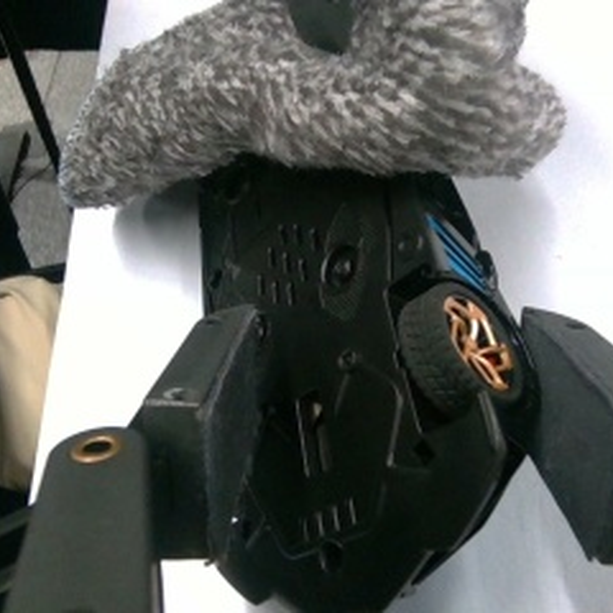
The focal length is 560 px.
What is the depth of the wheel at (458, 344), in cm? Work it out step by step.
Real size ≈ 1.5 cm
Edges: (437, 288), (476, 391)
Apparent size = √((476 − 437)² + (391 − 288)²) = 110 px
Depth = focal length × real size / apparent size = 560 × 1.5 / 110 = 7.6 cm
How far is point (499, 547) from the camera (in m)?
0.12
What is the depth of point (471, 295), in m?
0.08
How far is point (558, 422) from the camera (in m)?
0.07
